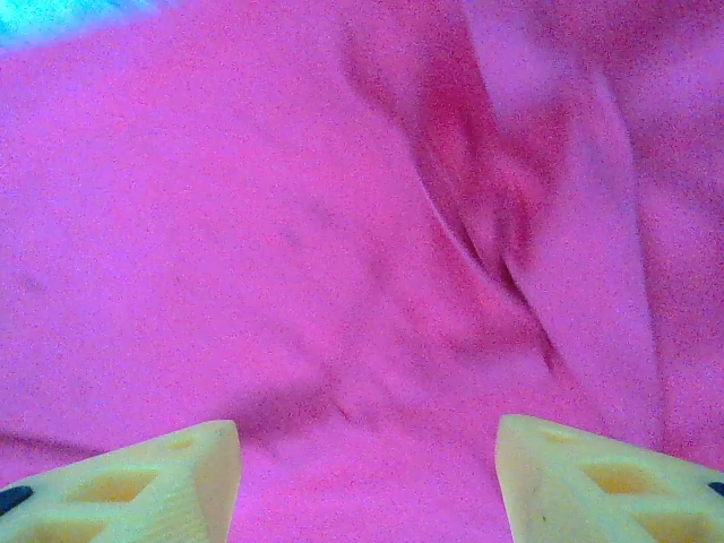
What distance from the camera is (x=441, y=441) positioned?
8.48 inches

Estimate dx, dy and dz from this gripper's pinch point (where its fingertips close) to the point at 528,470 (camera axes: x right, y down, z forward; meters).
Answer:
(0.028, 0.000, -0.016)

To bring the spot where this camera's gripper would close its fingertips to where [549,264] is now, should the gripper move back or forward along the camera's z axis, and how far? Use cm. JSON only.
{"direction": "forward", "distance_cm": 9.6}

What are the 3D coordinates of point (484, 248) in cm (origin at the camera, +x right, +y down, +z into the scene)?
(5.4, -1.1, 19.6)

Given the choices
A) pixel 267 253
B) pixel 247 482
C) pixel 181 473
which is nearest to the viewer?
pixel 181 473

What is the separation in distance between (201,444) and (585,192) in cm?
17.0

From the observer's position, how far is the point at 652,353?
0.18 metres

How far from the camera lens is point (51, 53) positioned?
0.26 m

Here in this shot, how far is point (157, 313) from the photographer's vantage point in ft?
0.86

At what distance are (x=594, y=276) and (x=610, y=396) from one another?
53 mm

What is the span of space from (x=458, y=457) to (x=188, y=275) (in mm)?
174

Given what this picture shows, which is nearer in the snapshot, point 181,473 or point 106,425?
point 181,473

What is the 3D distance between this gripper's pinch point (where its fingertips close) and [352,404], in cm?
13.9

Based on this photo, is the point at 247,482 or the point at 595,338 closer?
the point at 595,338

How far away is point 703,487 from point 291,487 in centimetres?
22.5

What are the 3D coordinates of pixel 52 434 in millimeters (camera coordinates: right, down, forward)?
(-218, 114, 306)

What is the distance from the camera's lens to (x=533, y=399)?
0.652ft

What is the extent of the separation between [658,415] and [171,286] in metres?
0.25

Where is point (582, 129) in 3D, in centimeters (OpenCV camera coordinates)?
(8.9, -5.8, 17.8)

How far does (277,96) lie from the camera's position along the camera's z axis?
0.717 feet

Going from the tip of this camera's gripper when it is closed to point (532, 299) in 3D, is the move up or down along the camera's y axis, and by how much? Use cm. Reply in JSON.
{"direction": "up", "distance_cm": 2.4}

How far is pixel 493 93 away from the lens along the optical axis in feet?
0.61

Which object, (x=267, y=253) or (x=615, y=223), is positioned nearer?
(x=615, y=223)

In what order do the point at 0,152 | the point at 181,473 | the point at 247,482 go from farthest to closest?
the point at 0,152 > the point at 247,482 > the point at 181,473

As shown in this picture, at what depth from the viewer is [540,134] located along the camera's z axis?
183 millimetres

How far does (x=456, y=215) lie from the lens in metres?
0.20

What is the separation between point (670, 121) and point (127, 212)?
0.27 meters
